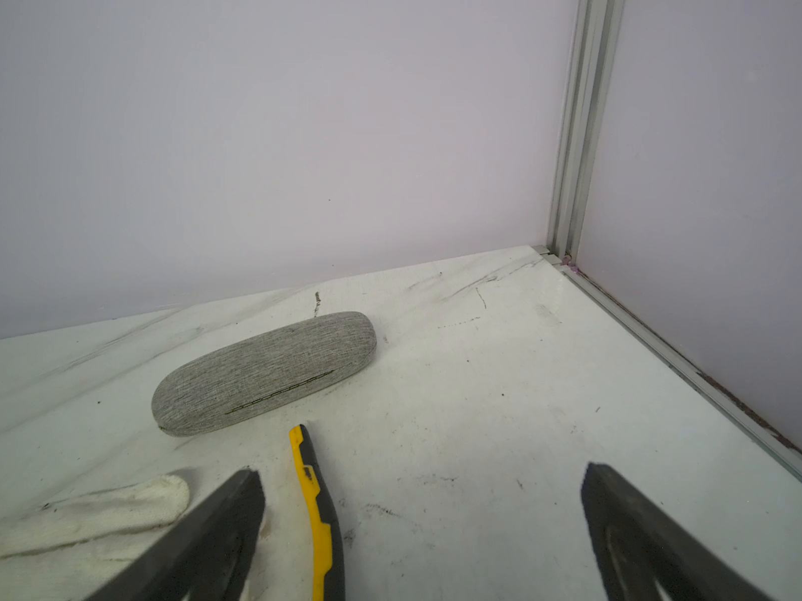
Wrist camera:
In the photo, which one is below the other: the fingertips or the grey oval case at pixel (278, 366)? The fingertips.
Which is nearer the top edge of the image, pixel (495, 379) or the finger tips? Pixel (495, 379).
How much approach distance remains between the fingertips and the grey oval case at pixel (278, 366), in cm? 13.3 cm.
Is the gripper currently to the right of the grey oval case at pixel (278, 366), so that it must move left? Yes.
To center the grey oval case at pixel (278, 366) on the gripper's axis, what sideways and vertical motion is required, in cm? Left 9.7 cm and down 6.6 cm.
